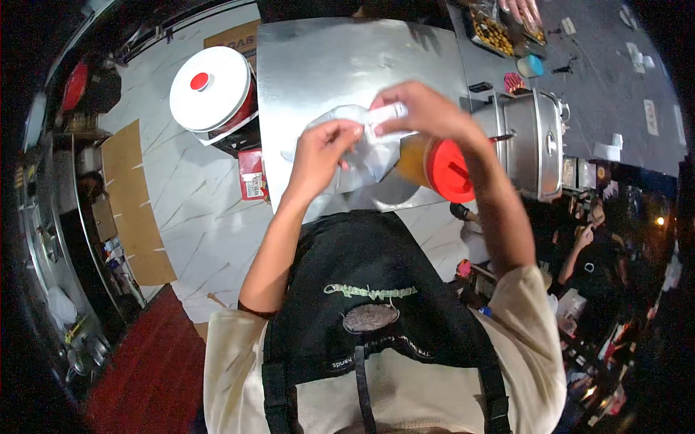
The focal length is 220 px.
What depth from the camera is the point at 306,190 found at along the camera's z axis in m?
0.308

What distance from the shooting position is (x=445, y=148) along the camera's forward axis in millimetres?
403

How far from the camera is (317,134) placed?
304 mm

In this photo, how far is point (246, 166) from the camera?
1.008m

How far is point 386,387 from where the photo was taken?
12.9 centimetres

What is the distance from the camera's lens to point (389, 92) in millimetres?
274

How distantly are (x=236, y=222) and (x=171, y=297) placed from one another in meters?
0.914

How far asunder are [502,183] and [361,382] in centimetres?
27.9

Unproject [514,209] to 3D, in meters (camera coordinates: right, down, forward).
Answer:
(0.220, -0.003, 0.252)

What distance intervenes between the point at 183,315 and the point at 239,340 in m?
1.689

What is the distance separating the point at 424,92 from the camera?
0.815 ft

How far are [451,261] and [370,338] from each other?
190.3 centimetres

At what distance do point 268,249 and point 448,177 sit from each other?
356 mm

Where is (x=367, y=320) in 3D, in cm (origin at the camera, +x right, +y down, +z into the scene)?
(1.1, 10.7, 20.2)

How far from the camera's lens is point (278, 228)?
30.4cm

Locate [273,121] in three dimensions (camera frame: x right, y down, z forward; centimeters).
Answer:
(-22.5, -24.7, 54.4)

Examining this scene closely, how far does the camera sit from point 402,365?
0.505ft
